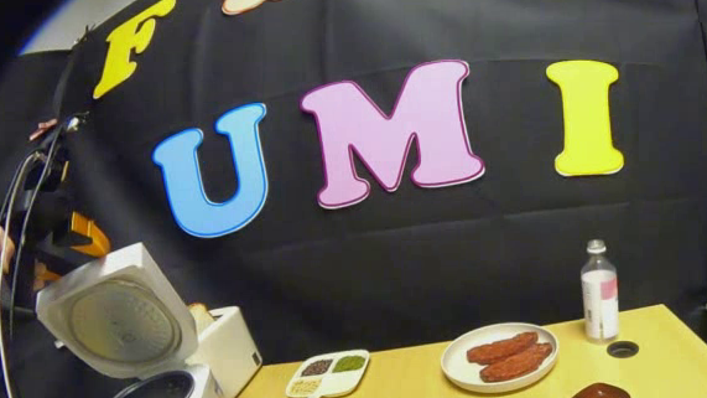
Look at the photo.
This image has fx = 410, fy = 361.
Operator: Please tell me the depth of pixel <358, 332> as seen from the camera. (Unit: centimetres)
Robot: Roughly 88.5 centimetres from the viewpoint.
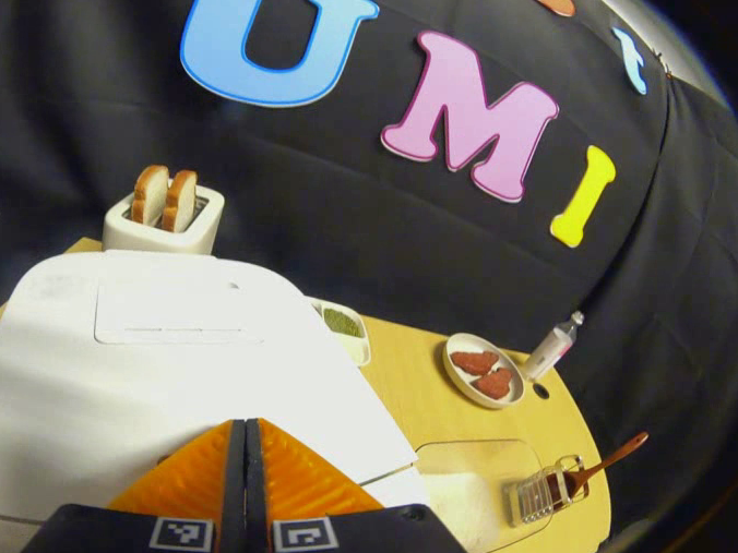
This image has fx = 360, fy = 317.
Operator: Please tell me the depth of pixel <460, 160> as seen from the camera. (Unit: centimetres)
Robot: Roughly 62.9 centimetres from the viewpoint.
